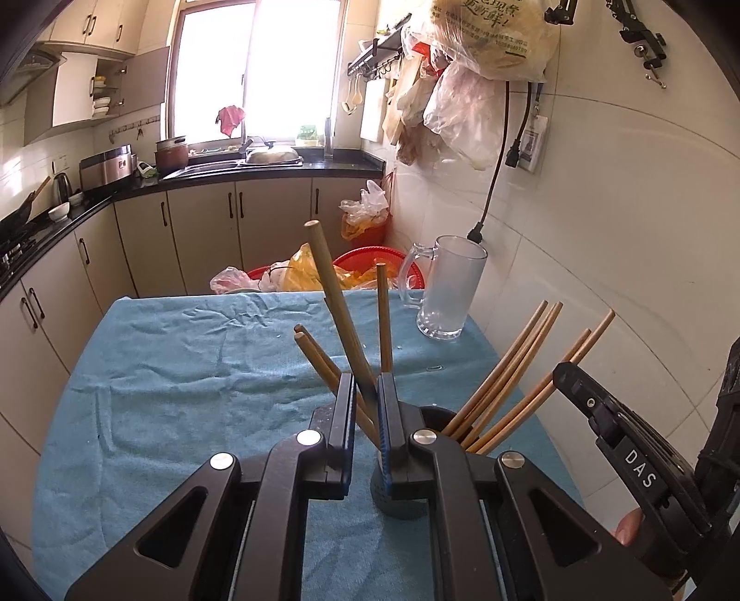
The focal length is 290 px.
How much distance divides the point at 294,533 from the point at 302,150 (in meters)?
1.876

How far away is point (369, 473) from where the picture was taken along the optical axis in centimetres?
26.1

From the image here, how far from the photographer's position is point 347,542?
0.647 feet

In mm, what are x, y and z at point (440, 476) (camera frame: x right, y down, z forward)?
(19, 44, 63)

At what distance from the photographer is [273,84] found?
1.310 metres

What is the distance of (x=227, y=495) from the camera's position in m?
0.054

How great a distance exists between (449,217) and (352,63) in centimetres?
130.4

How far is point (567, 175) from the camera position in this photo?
1.161ft

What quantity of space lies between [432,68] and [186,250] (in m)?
1.362

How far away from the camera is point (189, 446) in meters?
0.244

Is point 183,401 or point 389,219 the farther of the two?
point 389,219

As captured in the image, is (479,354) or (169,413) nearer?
(169,413)

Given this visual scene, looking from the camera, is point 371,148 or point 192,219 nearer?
point 192,219

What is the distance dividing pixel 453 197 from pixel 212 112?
5.546ft

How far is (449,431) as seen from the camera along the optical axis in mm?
210

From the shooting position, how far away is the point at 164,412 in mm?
267

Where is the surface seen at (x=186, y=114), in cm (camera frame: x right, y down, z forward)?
(-119.8, -127.9, 126.5)

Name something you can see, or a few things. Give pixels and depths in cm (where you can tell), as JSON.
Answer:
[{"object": "dark grey utensil holder", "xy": [399, 506], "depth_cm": 19.8}, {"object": "clear glass mug", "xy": [452, 287]}, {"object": "crumpled blue towel", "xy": [194, 370], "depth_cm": 33.1}]
